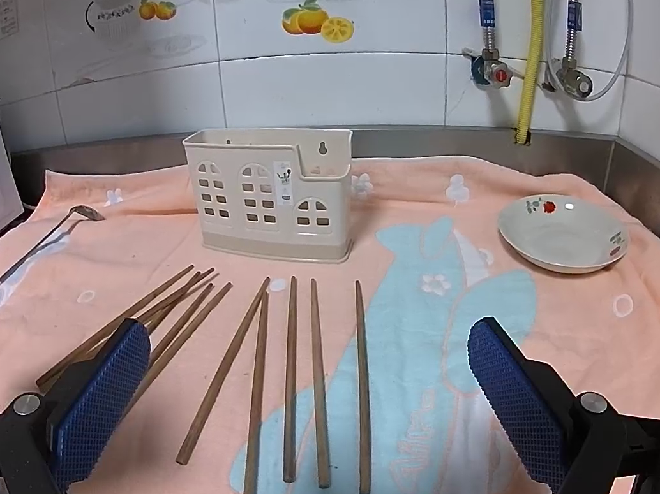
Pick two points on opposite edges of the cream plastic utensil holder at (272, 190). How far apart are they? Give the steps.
True span ≈ 15.6 cm
Edges: (265, 257), (267, 129)
Span in the image = sqrt((267 - 265)^2 + (257 - 129)^2) = 128 px
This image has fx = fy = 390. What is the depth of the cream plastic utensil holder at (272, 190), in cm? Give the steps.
Depth = focal length * true span / span in the image = 390 * 15.6 / 128 = 47.5 cm
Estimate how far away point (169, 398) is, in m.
0.290
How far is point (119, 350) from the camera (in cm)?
8.7
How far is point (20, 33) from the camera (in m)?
0.537
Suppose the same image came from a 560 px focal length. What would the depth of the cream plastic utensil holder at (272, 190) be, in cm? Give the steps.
Depth = focal length * true span / span in the image = 560 * 15.6 / 128 = 68.2 cm
